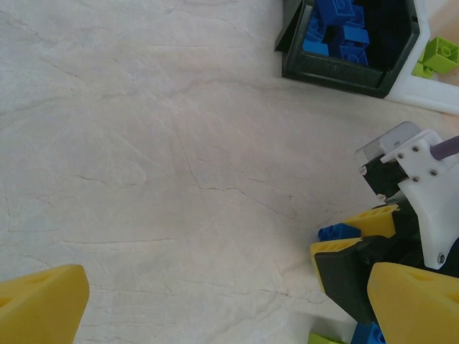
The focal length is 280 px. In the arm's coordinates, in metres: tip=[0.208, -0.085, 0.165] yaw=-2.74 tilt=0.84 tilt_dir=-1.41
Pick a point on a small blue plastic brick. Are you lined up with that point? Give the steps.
Small blue plastic brick: at (337, 232)
Going straight down, the gripper lands at: (181, 277)
Offset right in the image ≈ 0.130 m
Offset up in the image ≈ 0.035 m
Image right, in the arm's axes = (cos(yaw), sin(yaw)) = (cos(-2.74), sin(-2.74)) = (-0.920, -0.391)
Image up, in the arm's axes = (-sin(yaw), cos(yaw)) = (0.391, -0.920)
Move = offset right · image right + offset up · image up = 0.130 · (-0.920, -0.391) + 0.035 · (0.391, -0.920) = (-0.106, -0.083) m
Target = tip + move = (0.208, -0.085) + (-0.106, -0.083) = (0.102, -0.168) m
Distance to move = √((-0.106)² + (-0.083)²) = 0.135 m
Lined up (within 0.02 m)? 0.135 ≥ 0.02, so no
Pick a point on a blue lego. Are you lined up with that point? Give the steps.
Blue lego: at (337, 12)
Going straight down, the gripper lands at: (181, 277)
Offset right in the image ≈ 0.161 m
Offset up in the image ≈ 0.284 m
Image right, in the arm's axes = (cos(yaw), sin(yaw)) = (cos(-2.74), sin(-2.74)) = (-0.920, -0.391)
Image up, in the arm's axes = (-sin(yaw), cos(yaw)) = (0.391, -0.920)
Move = offset right · image right + offset up · image up = 0.161 · (-0.920, -0.391) + 0.284 · (0.391, -0.920) = (-0.037, -0.324) m
Target = tip + move = (0.208, -0.085) + (-0.037, -0.324) = (0.171, -0.409) m
Distance to move = √((-0.037)² + (-0.324)²) = 0.326 m
Lined up (within 0.02 m)? 0.326 ≥ 0.02, so no
